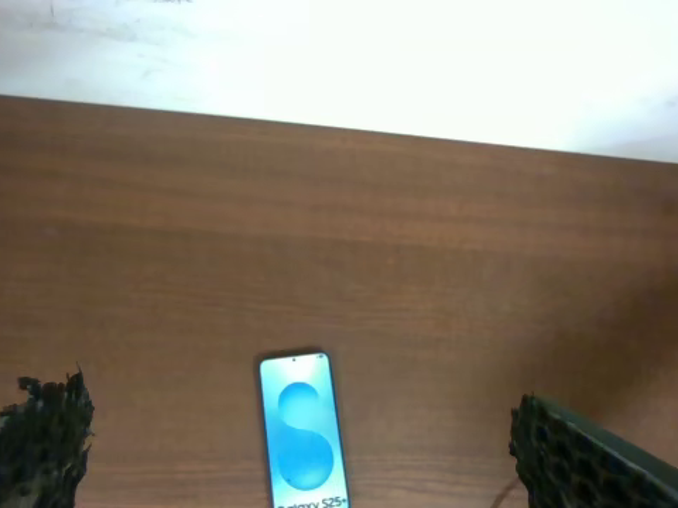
> The phone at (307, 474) relative to the end effector axis, up/down, as seen from the wrist camera? Tell me briefly.
Looks like 12.5 inches down.
> Would the hand remain short of the phone following a 5 inches forward move along its axis? Write 1 for yes and 0 for no.
1
